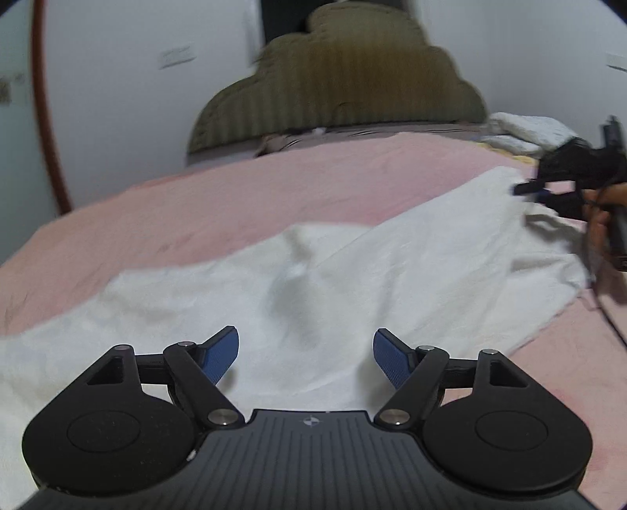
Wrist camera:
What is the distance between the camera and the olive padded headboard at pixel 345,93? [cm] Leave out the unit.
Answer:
141.9
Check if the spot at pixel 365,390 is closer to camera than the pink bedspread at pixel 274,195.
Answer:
Yes.
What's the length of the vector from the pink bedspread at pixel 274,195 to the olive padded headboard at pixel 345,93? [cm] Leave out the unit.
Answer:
130.7
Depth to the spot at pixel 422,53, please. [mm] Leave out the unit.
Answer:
1413
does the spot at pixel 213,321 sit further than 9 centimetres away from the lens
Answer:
Yes.
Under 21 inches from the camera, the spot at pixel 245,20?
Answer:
No.
